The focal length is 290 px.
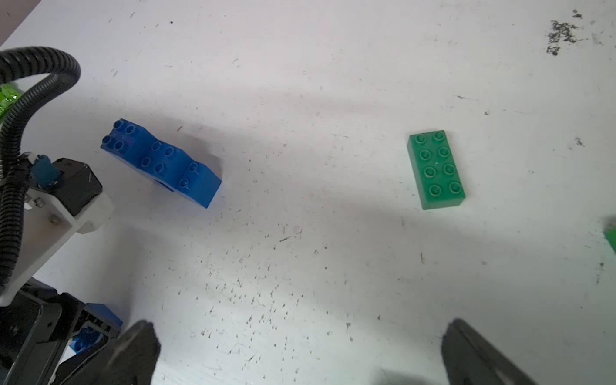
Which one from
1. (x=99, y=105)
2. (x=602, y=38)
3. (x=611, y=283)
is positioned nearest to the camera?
(x=611, y=283)

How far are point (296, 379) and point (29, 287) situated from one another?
0.644 ft

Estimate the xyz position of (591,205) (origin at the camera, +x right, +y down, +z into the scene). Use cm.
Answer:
(23.4, 0.9, 25.0)

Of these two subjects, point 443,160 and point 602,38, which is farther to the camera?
point 602,38

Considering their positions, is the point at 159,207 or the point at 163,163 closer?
the point at 163,163

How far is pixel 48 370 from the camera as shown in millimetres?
187

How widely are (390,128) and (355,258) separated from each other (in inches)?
5.09

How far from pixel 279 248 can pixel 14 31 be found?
703 mm

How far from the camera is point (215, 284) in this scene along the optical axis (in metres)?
0.278

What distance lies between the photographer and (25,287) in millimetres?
189

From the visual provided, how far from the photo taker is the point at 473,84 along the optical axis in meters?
0.305

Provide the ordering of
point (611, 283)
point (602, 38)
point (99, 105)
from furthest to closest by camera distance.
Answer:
1. point (99, 105)
2. point (602, 38)
3. point (611, 283)

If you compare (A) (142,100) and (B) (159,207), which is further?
(A) (142,100)

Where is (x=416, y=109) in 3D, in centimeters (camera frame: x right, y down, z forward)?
(11.4, -8.2, 30.7)

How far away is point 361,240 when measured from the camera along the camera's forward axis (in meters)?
0.271

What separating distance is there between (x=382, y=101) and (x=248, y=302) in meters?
0.232

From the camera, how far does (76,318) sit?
0.199 m

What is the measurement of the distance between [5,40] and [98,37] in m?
0.273

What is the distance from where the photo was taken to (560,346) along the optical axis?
22.3cm

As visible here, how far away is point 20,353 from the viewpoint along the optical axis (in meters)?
0.166

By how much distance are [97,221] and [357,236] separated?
0.216 metres

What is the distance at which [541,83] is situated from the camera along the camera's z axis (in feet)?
0.965

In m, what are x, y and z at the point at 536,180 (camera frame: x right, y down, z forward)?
(0.201, -0.011, 0.263)
